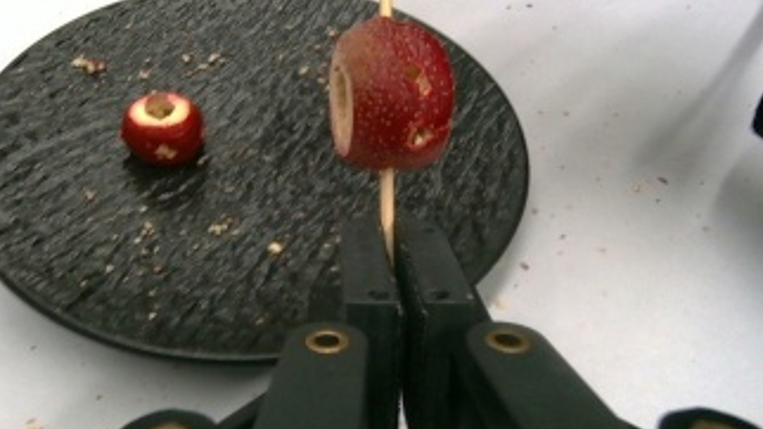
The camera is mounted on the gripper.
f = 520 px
For a 3.2 cm opening, is the cored red fruit at <392, 69> narrow enough?
=> Yes
Estimate how far from the lens the cored red fruit at <392, 69> is. I need it in centimeters. Roughly is fine. Just the number.
=> 8
Estimate the distance from the camera to the black plate at <122, 242>. I need it in centimeters. Roughly is fine. Just the number.
=> 17
Compute the norm of the vector from the black plate at <122, 242> to the cored red fruit at <392, 69>. I need it in centimeters. Roughly is fine. Just the number.
=> 12
